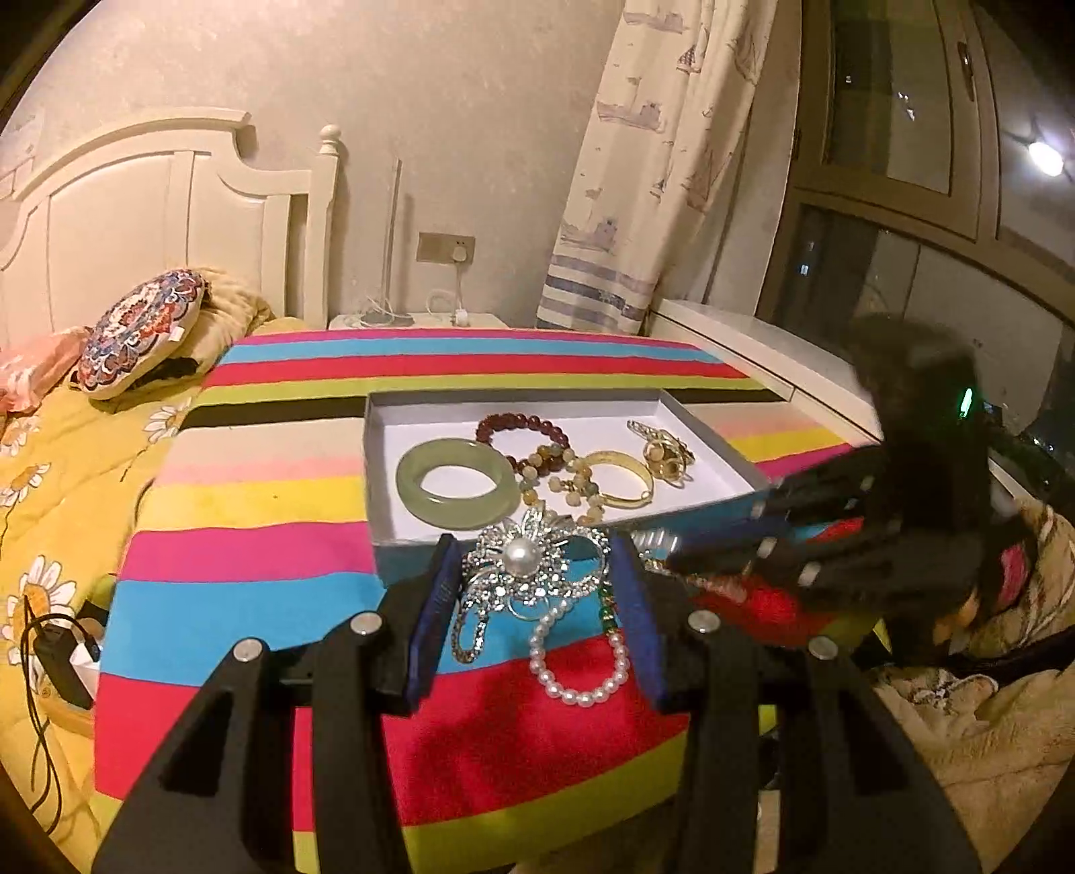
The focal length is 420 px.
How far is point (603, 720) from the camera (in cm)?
15.3
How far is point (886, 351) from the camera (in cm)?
11.3
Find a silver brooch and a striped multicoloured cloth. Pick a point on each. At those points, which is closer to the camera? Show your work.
Silver brooch: at (517, 563), depth ≈ 11.5 cm
Striped multicoloured cloth: at (252, 541), depth ≈ 19.7 cm
Depths: 11.5 < 19.7
Closer to the camera: silver brooch
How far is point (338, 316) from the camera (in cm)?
106.6
